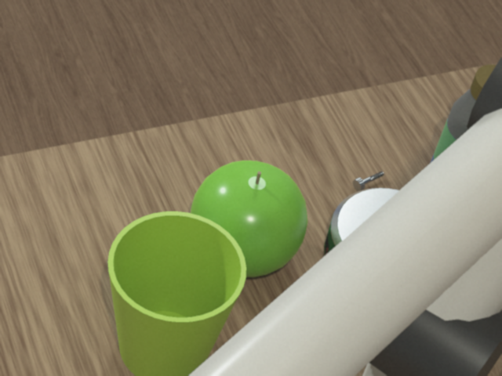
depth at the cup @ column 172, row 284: 76 cm
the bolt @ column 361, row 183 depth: 88 cm
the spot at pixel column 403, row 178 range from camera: 90 cm
